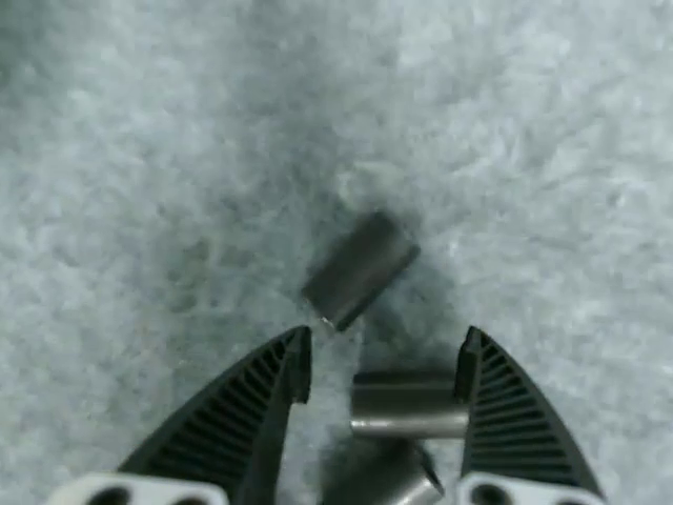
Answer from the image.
Kindly provide the distance between pixel x=342, y=465 and the dark sleeve at x=409, y=408. Measure in inches. A rough figure will do. Answer in JSON.

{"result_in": 1}

Kindly provide the distance between pixel x=630, y=238 and pixel x=245, y=260. Measure in inches. A rough figure will do. Answer in JSON.

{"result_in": 4}

Kindly provide the distance between pixel x=153, y=264 and pixel x=613, y=121. Measure in inches. A rough figure will do. Answer in JSON.

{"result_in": 6}

